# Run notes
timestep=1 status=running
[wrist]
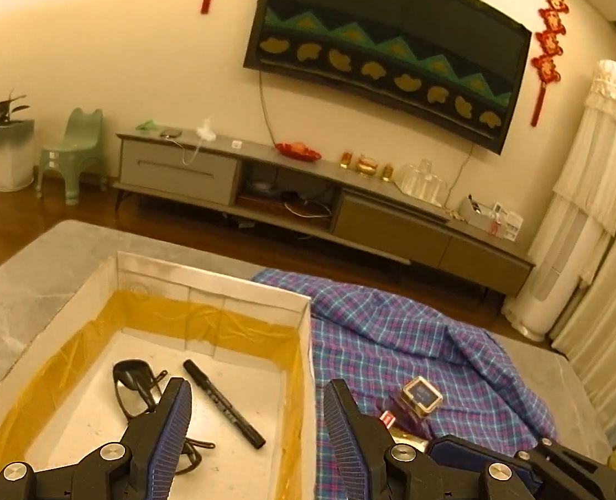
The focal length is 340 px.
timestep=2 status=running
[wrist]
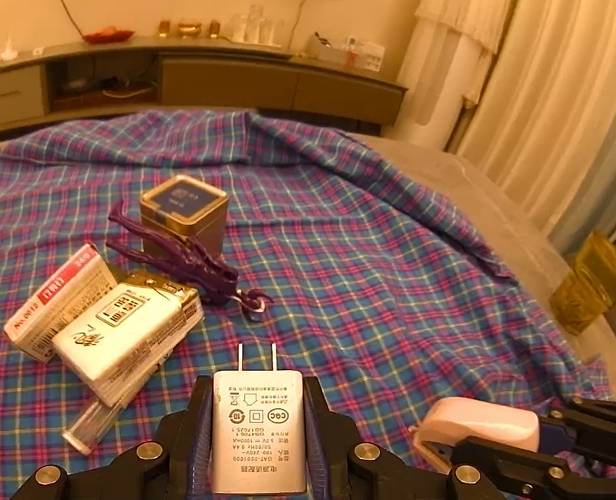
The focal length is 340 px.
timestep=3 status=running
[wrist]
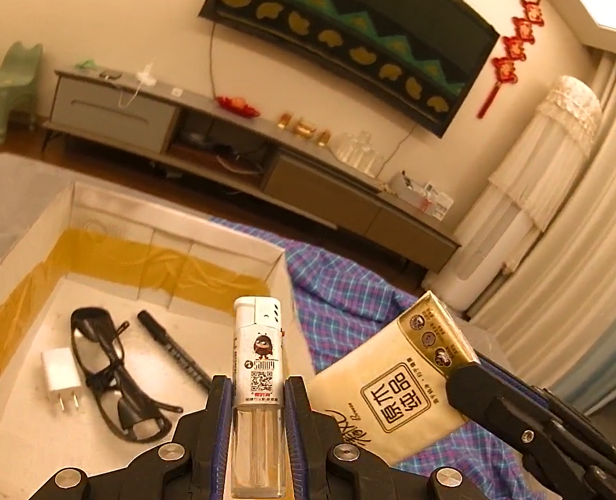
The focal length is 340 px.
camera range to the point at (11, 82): 108 cm
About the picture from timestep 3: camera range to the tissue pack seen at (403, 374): 12 cm
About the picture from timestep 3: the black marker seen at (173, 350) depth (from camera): 30 cm
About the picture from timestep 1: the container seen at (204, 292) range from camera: 35 cm
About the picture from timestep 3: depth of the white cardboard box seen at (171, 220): 30 cm
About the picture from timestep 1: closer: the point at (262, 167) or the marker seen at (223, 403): The marker seen at (223, 403)
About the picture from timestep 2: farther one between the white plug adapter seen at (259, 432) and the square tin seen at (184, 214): The square tin
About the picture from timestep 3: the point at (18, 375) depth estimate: 20 cm
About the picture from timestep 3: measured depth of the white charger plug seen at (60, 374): 21 cm
